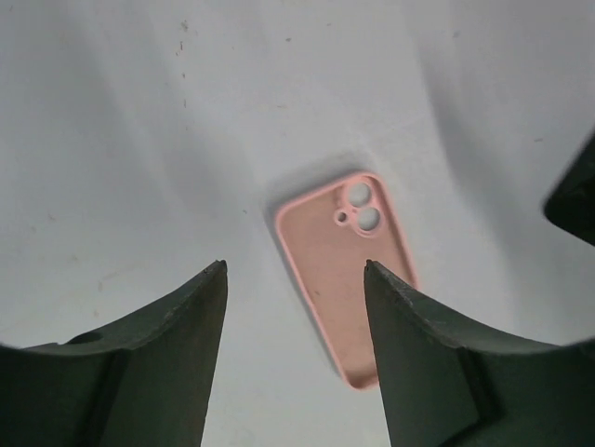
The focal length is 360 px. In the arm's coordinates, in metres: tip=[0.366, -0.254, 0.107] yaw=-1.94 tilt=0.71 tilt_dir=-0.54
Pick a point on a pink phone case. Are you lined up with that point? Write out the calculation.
Pink phone case: at (327, 247)
Spot straight below the gripper: (277, 223)
Error right in the image ~ 0.034 m
Error up in the image ~ -0.018 m
Image right, in the arm's axes = (cos(yaw), sin(yaw)) = (cos(-1.94), sin(-1.94)) = (-0.361, -0.933)
Image up, in the arm's axes = (-sin(yaw), cos(yaw)) = (0.933, -0.361)
Move = error right * image right + error up * image up = 0.034 * (-0.361, -0.933) + (-0.018) * (0.933, -0.361) = (-0.029, -0.025) m
Goal = tip + move = (0.366, -0.254) + (-0.029, -0.025) = (0.337, -0.279) m
Length of the move = sqrt((-0.029)**2 + (-0.025)**2) = 0.038 m
Lined up (within 0.02 m)? 0.038 >= 0.02, so no
